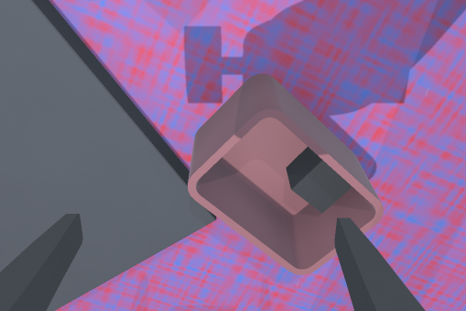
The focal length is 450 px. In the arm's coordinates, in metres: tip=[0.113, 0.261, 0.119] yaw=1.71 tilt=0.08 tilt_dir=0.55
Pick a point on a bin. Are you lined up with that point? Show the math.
Bin: at (263, 175)
Going straight down, the gripper lands at: (217, 68)
Gap right in the picture ≈ 0.034 m
Gap up in the picture ≈ -0.083 m
Picture right, in the arm's axes = (cos(yaw), sin(yaw)) = (cos(1.71), sin(1.71)) = (-0.139, 0.990)
Picture up, in the arm's axes = (-sin(yaw), cos(yaw)) = (-0.990, -0.139)
Move = gap right × picture right + gap up × picture up = 0.034 × (-0.139, 0.990) + (-0.083) × (-0.990, -0.139) = (0.077, 0.045) m
Goal = tip + move = (0.113, 0.261) + (0.077, 0.045) = (0.190, 0.306) m
Distance to move = √(0.077² + 0.045²) = 0.089 m
Lined up (within 0.02 m)? 0.089 ≥ 0.02, so no
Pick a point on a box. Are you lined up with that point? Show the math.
Box: at (50, 147)
Going straight down, the gripper lands at: (217, 68)
Gap right in the picture ≈ -0.116 m
Gap up in the picture ≈ -0.048 m
Picture right, in the arm's axes = (cos(yaw), sin(yaw)) = (cos(1.71), sin(1.71)) = (-0.139, 0.990)
Picture up, in the arm's axes = (-sin(yaw), cos(yaw)) = (-0.990, -0.139)
Move = gap right × picture right + gap up × picture up = -0.116 × (-0.139, 0.990) + (-0.048) × (-0.990, -0.139) = (0.064, -0.108) m
Goal = tip + move = (0.113, 0.261) + (0.064, -0.108) = (0.177, 0.153) m
Distance to move = √(0.064² + (-0.108)²) = 0.126 m
Lined up (within 0.02 m)? 0.126 ≥ 0.02, so no
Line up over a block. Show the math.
Block: at (316, 181)
Going straight down, the gripper lands at: (217, 68)
Gap right in the picture ≈ 0.068 m
Gap up in the picture ≈ -0.070 m
Picture right, in the arm's axes = (cos(yaw), sin(yaw)) = (cos(1.71), sin(1.71)) = (-0.139, 0.990)
Picture up, in the arm's axes = (-sin(yaw), cos(yaw)) = (-0.990, -0.139)
Move = gap right × picture right + gap up × picture up = 0.068 × (-0.139, 0.990) + (-0.070) × (-0.990, -0.139) = (0.060, 0.077) m
Goal = tip + move = (0.113, 0.261) + (0.060, 0.077) = (0.173, 0.338) m
Distance to move = √(0.060² + 0.077²) = 0.098 m
Lined up before the move (within 0.02 m)? 0.098 ≥ 0.02, so no
